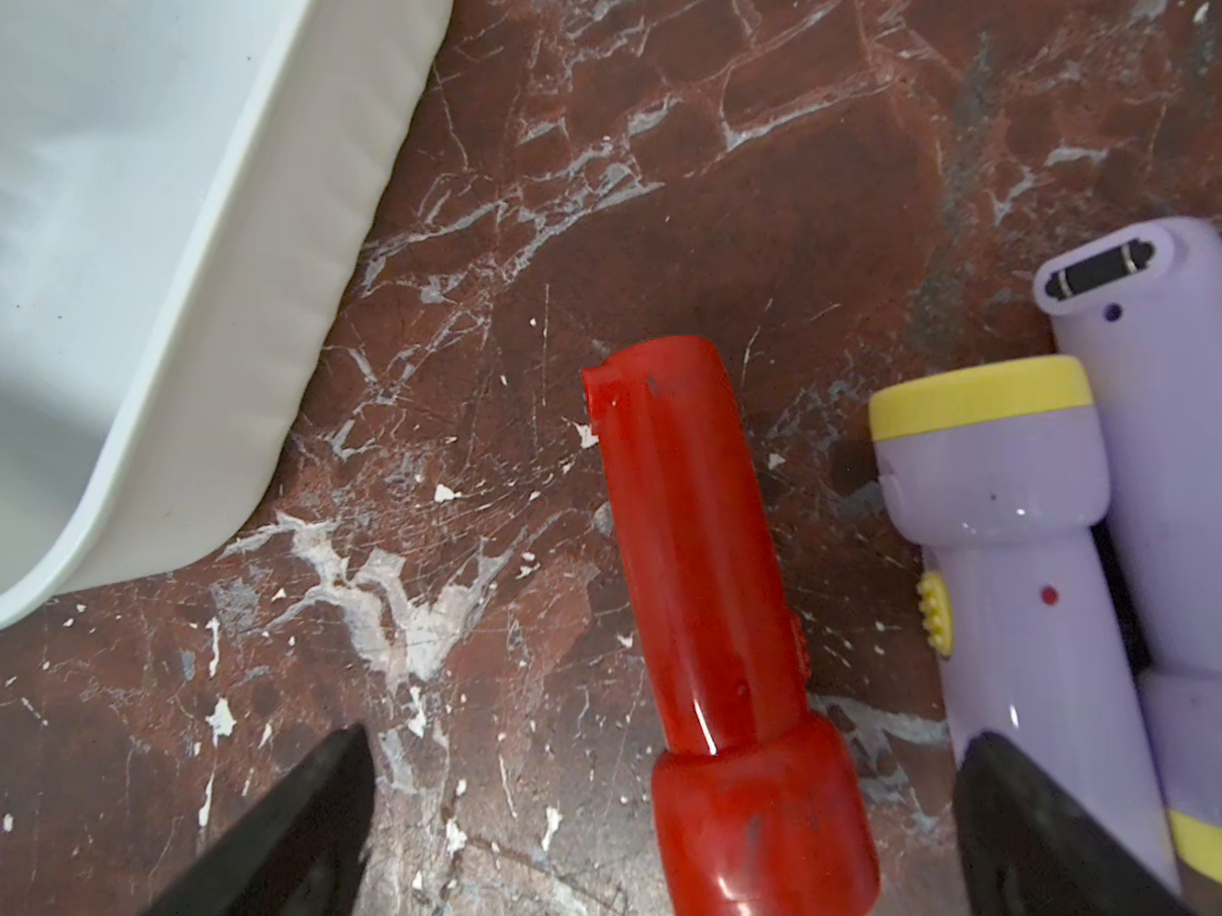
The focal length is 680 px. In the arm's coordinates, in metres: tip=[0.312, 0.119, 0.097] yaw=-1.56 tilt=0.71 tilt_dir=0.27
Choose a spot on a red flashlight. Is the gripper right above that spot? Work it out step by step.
Red flashlight: pixel (706, 601)
Spot straight below the gripper: (716, 679)
Error right in the picture: about -0.002 m
Error up in the picture: about 0.015 m
Picture right, in the arm's axes = (cos(yaw), sin(yaw)) = (cos(-1.56), sin(-1.56)) = (0.011, -1.000)
Picture up, in the arm's axes = (-sin(yaw), cos(yaw)) = (1.000, 0.011)
Move = error right * picture right + error up * picture up = -0.002 * (0.011, -1.000) + 0.015 * (1.000, 0.011) = (0.015, 0.002) m
Target = tip + move = (0.312, 0.119) + (0.015, 0.002) = (0.327, 0.121) m
Length of the move = sqrt(0.015^2 + 0.002^2) = 0.015 m
Lined up (within 0.02 m)? 0.015 < 0.02, so yes
